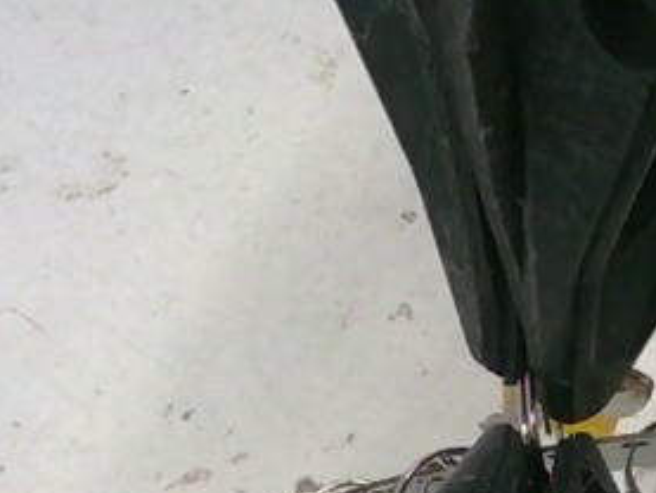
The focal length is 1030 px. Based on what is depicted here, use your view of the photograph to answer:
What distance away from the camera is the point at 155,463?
1.033 ft

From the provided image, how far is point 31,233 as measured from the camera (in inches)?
14.81

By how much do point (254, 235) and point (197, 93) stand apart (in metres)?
0.07

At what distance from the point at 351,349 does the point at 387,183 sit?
6.5 cm

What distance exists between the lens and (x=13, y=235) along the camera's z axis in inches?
14.84

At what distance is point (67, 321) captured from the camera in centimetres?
35.2

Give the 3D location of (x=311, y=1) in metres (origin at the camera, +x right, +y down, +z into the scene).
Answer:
(-0.004, -0.094, 0.418)

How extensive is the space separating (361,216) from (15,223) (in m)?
0.12

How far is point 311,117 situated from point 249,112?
0.074 ft

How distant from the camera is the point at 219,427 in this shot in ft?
1.04

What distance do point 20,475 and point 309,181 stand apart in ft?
0.42

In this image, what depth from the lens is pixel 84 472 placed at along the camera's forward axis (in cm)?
31.8

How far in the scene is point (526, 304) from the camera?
12.2cm

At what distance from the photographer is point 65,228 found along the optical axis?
374 millimetres

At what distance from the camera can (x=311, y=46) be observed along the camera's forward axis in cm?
40.3

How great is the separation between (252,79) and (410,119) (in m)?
0.29

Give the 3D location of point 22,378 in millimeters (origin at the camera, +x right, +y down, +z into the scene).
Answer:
(-90, 41, 342)

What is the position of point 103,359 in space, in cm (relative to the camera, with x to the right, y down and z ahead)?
(-6.7, 3.6, 34.0)
